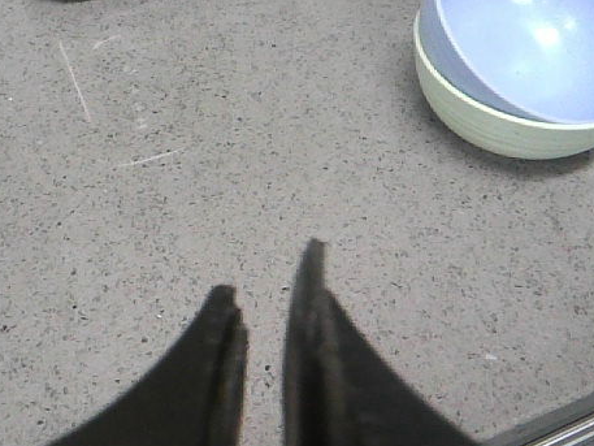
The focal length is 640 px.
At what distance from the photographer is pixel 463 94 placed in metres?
0.32

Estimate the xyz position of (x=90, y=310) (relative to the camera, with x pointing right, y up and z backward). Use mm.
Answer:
(-101, -42, -312)

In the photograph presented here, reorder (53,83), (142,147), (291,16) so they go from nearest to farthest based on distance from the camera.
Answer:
(142,147) → (53,83) → (291,16)

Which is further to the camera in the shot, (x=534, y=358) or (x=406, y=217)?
(x=406, y=217)

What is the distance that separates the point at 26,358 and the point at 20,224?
0.08 metres

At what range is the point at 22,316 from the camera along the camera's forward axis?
1.014ft

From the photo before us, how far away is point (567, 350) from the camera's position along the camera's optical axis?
308 millimetres

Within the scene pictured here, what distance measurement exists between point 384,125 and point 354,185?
0.05 metres

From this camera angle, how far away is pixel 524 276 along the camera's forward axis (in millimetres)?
329

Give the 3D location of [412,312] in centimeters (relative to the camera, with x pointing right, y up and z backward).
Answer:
(5.6, -4.3, -31.6)

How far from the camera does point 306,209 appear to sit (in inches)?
13.71

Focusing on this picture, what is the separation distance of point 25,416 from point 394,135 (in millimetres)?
244

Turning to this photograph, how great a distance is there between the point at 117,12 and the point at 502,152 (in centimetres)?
27.8

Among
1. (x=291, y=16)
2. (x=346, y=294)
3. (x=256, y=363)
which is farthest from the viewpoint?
(x=291, y=16)

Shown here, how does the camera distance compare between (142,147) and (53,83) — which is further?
(53,83)

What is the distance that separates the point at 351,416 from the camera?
7.5 cm

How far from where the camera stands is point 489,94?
1.023 feet

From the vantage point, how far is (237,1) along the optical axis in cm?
45.0

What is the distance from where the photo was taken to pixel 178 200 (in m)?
0.35

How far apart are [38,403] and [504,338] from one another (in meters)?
0.22

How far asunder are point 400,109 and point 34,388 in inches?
9.99

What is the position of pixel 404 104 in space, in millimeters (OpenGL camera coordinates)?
(67, 73, -394)

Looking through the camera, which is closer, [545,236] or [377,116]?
[545,236]
